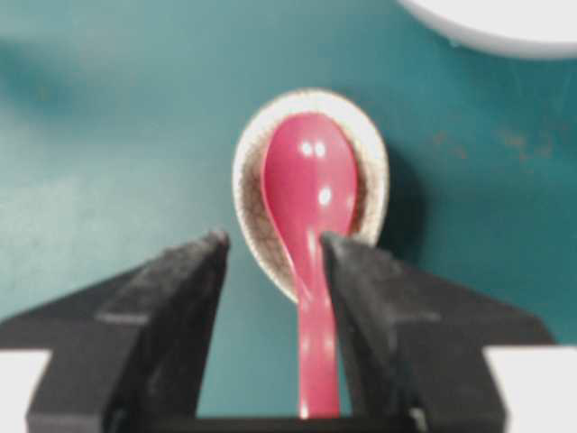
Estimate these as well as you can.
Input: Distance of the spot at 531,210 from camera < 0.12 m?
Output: Nope.
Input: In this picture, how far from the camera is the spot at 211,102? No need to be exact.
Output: Seen from the camera, the spot at 211,102 lies at a depth of 29 cm.
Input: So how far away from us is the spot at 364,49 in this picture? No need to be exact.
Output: The spot at 364,49 lies at roughly 28 cm from the camera.
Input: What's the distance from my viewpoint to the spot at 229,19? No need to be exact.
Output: The spot at 229,19 lies at roughly 30 cm from the camera.
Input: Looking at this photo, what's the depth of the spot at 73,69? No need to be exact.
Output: Looking through the camera, the spot at 73,69 is about 31 cm away.
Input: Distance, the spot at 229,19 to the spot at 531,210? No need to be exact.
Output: As the crow flies, the spot at 229,19 to the spot at 531,210 is 17 cm.
